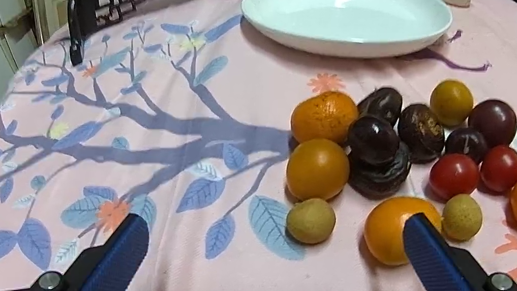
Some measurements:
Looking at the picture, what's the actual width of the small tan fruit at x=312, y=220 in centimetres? Measured across, the small tan fruit at x=312, y=220 comes to 2.5 centimeters.
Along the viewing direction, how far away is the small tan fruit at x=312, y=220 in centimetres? Along the camera's viewing axis, the small tan fruit at x=312, y=220 is 15.6 centimeters out.
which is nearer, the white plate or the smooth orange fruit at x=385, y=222 Out of the white plate and the smooth orange fruit at x=385, y=222, closest to the camera is the smooth orange fruit.
